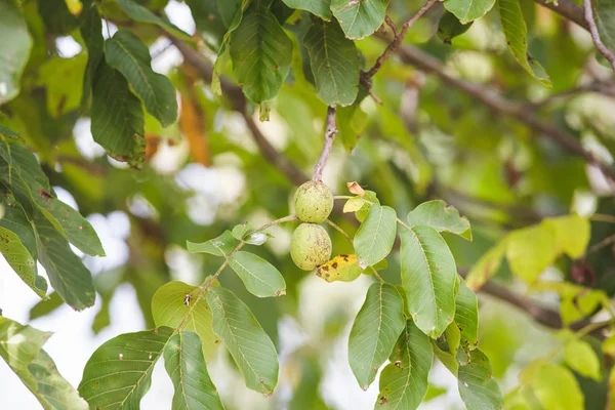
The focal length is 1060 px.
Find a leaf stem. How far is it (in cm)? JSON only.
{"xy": [224, 263], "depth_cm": 108.1}
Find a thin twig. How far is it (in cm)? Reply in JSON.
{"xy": [327, 144], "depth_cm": 111.4}
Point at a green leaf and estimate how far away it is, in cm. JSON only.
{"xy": [428, 279], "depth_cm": 106.0}
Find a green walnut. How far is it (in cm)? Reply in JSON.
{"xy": [310, 246], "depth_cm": 105.3}
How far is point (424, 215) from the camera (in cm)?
113.8
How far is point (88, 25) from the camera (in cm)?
132.4
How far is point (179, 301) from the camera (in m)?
1.10
